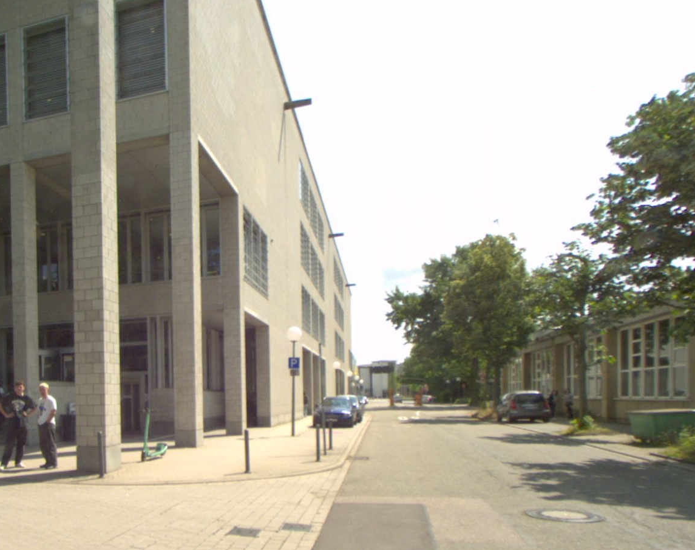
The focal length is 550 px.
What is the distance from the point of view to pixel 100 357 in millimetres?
9486

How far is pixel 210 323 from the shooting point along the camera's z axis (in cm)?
2346

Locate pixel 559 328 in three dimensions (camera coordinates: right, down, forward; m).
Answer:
(7.27, 2.17, 23.21)

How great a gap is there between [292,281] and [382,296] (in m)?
34.0

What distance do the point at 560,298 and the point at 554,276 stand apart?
5.44ft

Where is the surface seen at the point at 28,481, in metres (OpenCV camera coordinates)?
(-5.84, 3.64, 8.69)

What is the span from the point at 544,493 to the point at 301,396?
2748 cm

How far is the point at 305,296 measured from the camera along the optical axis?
40.9m

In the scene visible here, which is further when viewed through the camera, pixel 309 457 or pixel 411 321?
pixel 411 321

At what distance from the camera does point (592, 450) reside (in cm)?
1698

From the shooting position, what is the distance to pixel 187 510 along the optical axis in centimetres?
716

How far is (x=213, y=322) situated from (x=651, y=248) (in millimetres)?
16852

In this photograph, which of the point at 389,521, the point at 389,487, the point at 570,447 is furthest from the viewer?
the point at 570,447

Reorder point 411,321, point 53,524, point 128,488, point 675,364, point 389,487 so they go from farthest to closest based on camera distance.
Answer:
1. point 411,321
2. point 675,364
3. point 389,487
4. point 128,488
5. point 53,524

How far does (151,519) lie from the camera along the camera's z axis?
6.52 meters

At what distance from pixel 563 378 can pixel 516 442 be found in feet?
62.5

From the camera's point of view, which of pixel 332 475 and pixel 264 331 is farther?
pixel 264 331

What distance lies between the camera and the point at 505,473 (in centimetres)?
1179

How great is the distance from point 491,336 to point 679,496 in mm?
25451

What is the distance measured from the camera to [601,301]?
73.2 ft

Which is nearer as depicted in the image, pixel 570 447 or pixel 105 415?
pixel 105 415

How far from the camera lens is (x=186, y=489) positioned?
8.73 meters

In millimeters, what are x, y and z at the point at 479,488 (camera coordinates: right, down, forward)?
(2196, 3652, 9961)
